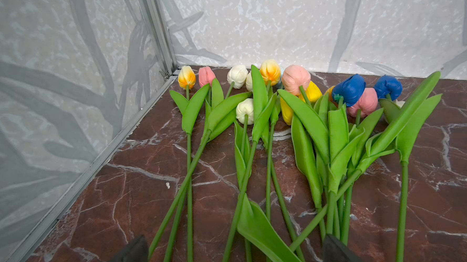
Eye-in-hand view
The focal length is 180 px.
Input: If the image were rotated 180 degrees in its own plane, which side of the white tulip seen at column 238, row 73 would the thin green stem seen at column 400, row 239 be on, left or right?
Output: left
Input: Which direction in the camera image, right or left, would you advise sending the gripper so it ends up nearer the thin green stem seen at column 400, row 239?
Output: right
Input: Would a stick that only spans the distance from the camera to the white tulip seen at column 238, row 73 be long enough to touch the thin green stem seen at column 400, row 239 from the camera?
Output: yes
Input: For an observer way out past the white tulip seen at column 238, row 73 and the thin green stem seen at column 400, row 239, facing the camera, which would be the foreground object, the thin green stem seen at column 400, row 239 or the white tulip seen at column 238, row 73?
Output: the white tulip
